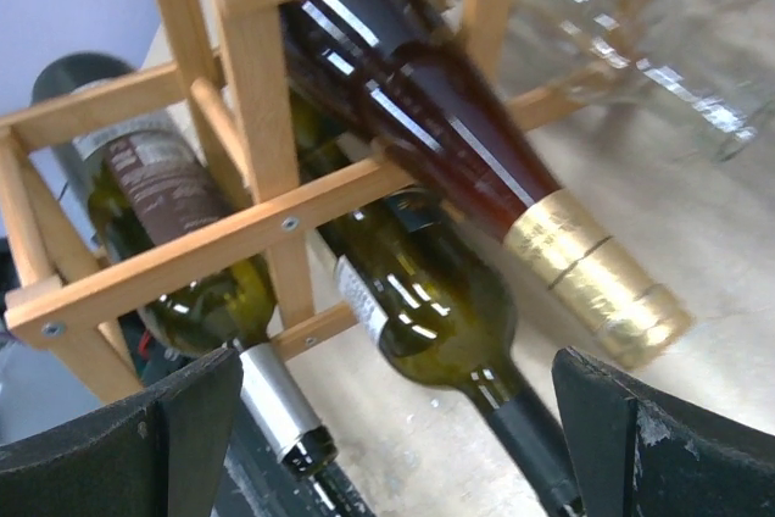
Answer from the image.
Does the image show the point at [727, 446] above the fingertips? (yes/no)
No
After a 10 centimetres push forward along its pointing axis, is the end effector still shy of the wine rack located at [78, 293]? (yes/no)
No
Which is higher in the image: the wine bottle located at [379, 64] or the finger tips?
The wine bottle located at [379, 64]
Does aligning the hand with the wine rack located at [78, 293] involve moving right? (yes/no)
No
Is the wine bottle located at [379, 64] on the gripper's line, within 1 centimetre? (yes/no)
No
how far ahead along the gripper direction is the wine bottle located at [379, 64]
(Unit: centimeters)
Approx. 12.1 centimetres
